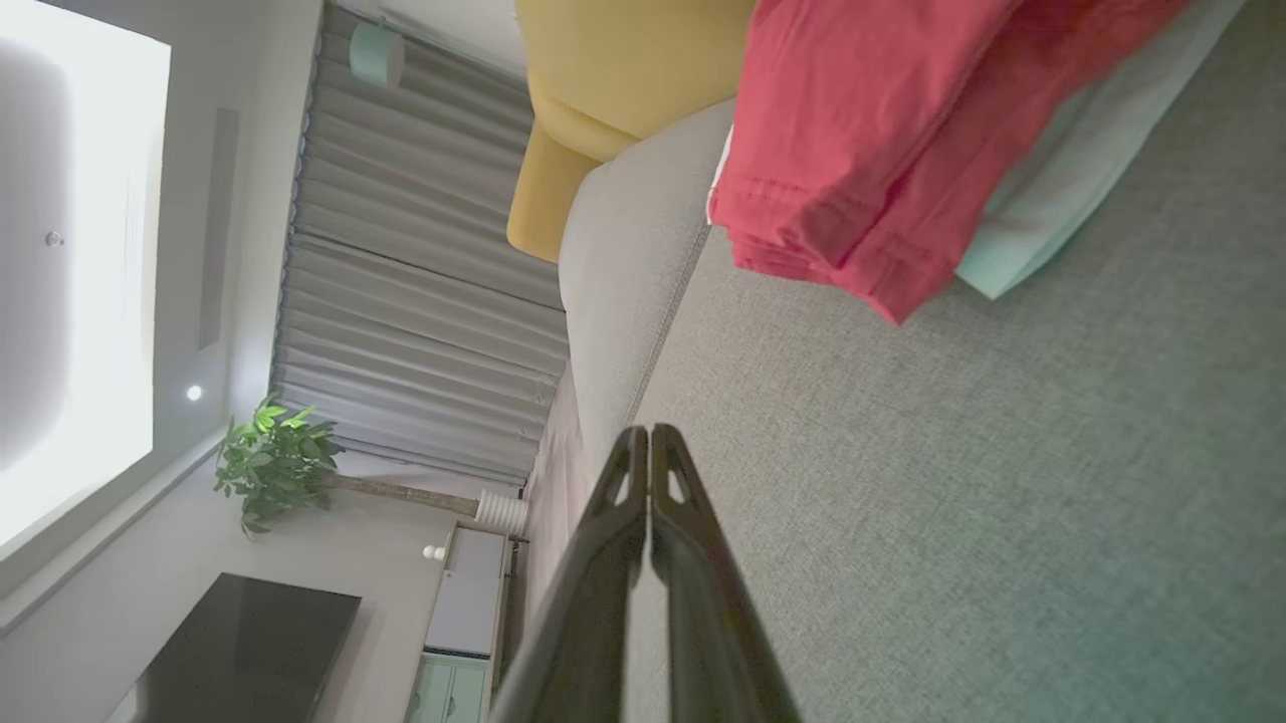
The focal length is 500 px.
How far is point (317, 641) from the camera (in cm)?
237.2
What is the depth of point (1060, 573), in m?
0.111
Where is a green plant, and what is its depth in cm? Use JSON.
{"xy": [274, 453], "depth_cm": 298.8}
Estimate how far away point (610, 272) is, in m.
0.828
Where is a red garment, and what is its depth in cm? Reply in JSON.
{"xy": [904, 91], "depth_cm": 12.3}
